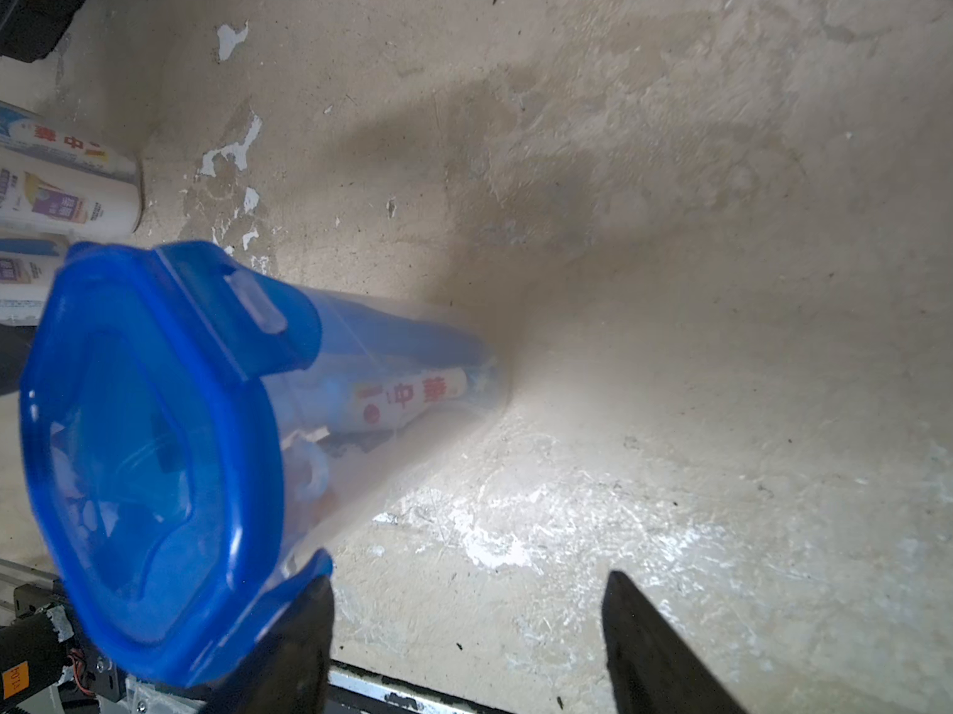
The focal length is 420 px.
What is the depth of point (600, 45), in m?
0.179
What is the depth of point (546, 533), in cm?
20.4
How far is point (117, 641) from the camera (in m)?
0.091
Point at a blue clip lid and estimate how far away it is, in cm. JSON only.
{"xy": [185, 375], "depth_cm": 7.6}
